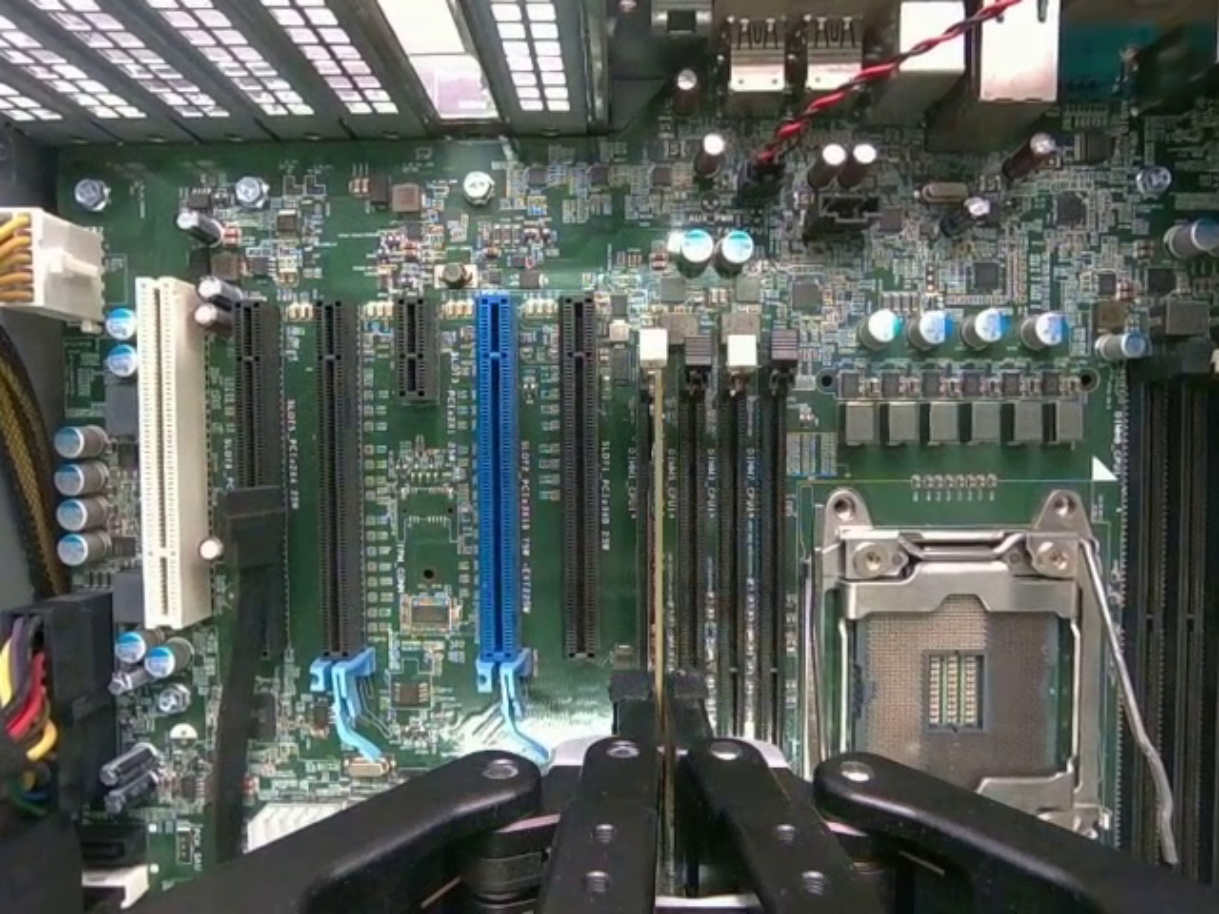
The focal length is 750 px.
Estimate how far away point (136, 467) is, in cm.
19.4
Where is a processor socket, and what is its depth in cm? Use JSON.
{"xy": [953, 657], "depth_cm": 19.1}
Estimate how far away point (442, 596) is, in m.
0.195
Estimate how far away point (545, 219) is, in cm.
19.1
